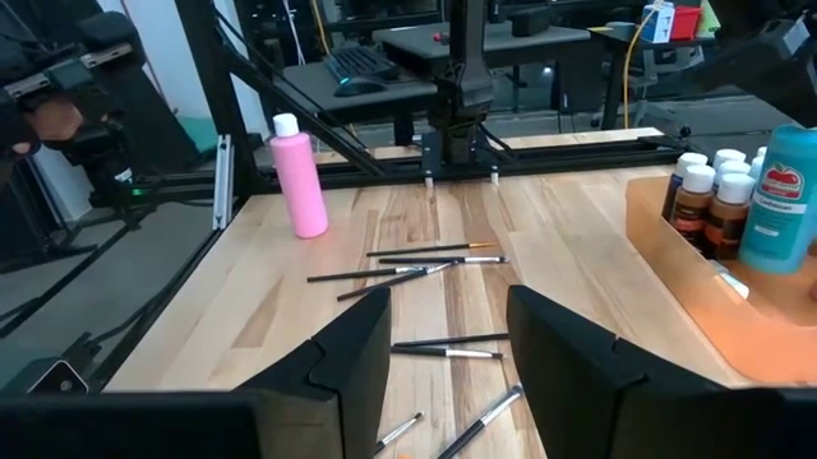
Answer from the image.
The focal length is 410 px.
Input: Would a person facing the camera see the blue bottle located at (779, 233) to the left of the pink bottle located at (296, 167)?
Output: yes
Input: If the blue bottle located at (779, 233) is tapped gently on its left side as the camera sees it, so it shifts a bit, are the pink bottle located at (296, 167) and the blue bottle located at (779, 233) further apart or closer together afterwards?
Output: further apart
